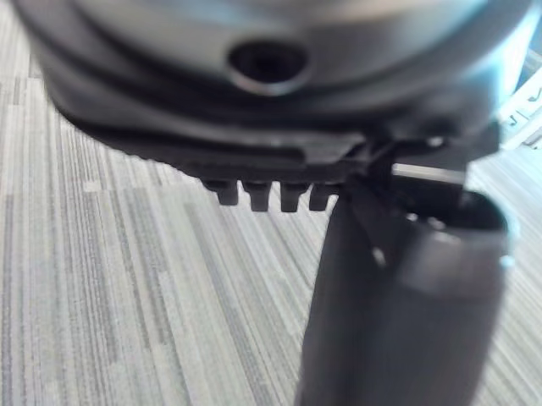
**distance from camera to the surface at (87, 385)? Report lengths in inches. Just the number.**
15.0

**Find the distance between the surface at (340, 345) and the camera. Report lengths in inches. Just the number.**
2.5

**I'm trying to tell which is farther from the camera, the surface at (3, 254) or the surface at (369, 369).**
surface at (3, 254)

